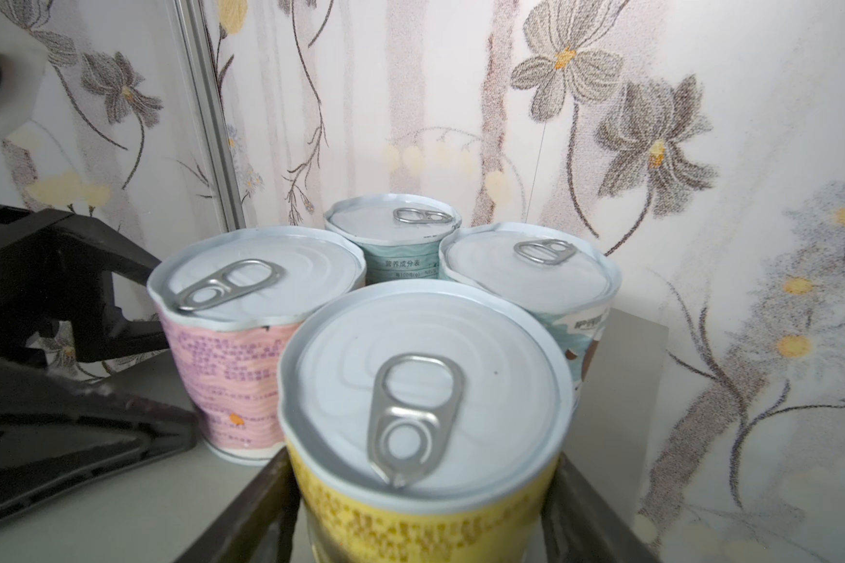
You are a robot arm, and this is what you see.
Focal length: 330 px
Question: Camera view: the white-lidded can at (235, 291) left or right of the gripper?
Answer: Easy: left.

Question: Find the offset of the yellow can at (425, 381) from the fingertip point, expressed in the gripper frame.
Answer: Go 0 centimeters to the right, 3 centimeters up and 0 centimeters forward.

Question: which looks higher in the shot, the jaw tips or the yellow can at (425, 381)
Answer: In the shot, the yellow can at (425, 381) appears higher than the jaw tips.

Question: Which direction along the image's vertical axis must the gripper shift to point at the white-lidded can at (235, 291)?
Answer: Go up.

